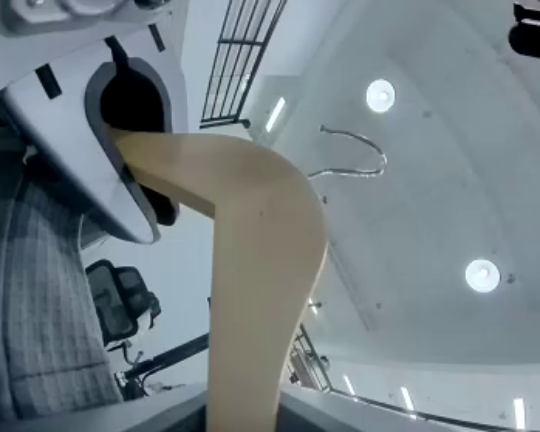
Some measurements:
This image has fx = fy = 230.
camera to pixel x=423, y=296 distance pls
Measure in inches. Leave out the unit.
166
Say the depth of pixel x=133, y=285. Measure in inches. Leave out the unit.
52
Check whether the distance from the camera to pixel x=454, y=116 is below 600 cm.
yes
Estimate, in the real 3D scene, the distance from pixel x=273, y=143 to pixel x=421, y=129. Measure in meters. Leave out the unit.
3.35
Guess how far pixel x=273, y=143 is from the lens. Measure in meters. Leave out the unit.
5.94
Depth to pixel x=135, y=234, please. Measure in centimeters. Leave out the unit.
12
